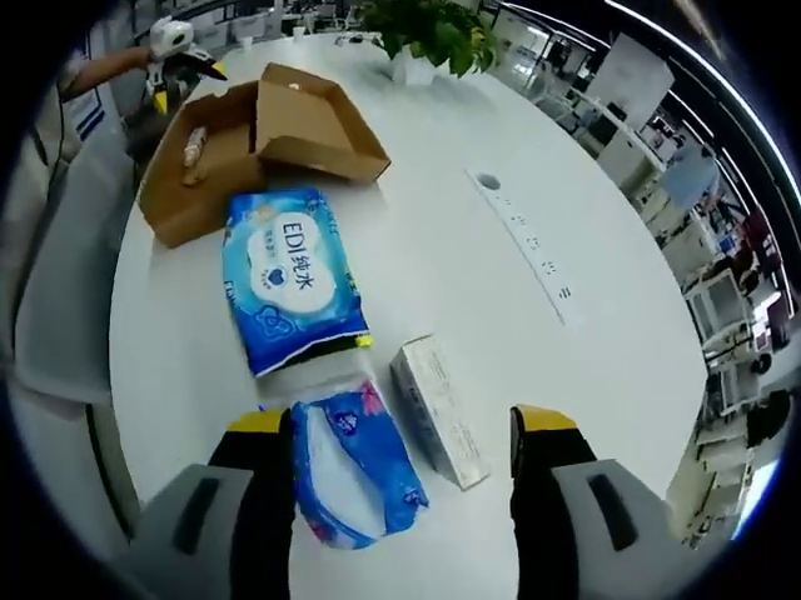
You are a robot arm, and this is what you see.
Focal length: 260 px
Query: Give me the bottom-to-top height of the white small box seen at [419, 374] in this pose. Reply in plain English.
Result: It's 63 mm tall.
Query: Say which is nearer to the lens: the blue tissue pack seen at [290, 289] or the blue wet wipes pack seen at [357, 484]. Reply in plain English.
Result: The blue wet wipes pack, by the look of it.
